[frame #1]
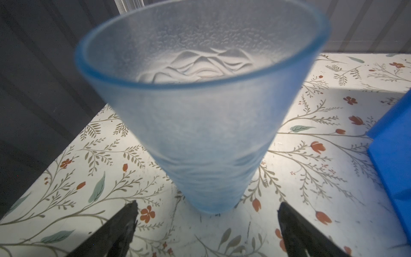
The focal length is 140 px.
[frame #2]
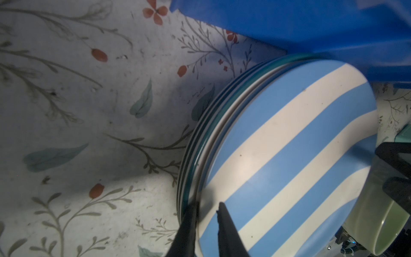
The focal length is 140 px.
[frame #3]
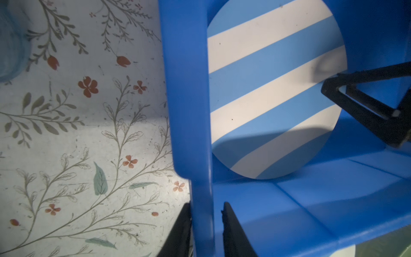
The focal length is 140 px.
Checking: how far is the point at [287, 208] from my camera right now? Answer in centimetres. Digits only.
14.1
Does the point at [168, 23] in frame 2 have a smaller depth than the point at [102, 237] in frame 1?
nope
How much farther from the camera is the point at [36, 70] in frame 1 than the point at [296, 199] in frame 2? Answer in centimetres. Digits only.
7.3
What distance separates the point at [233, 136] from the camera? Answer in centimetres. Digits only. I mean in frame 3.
16.4
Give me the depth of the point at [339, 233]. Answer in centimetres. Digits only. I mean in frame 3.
11.4
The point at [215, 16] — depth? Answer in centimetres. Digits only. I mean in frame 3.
13.7
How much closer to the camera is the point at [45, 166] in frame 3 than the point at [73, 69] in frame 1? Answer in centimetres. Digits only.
11.4
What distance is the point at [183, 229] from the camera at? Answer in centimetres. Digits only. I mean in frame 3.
7.1
